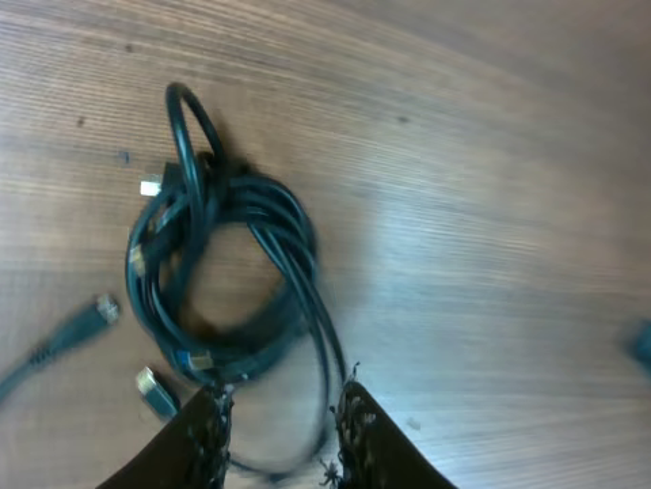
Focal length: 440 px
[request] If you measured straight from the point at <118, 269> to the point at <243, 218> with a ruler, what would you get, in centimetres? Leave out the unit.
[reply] 6.9
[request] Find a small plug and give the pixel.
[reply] <152, 391>
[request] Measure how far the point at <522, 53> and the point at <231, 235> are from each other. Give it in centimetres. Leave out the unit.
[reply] 23.3
